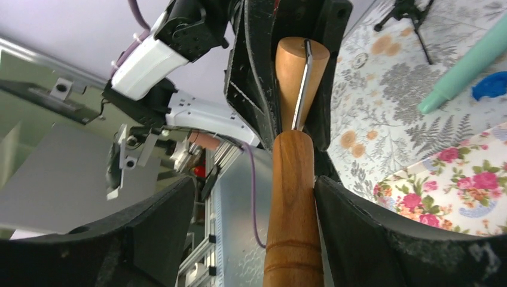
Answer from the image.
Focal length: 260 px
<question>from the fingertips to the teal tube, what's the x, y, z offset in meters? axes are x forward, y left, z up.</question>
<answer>0.195, -0.316, 0.151</answer>
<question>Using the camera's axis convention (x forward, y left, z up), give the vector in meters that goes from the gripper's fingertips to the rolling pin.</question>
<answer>-0.035, -0.017, -0.033</answer>
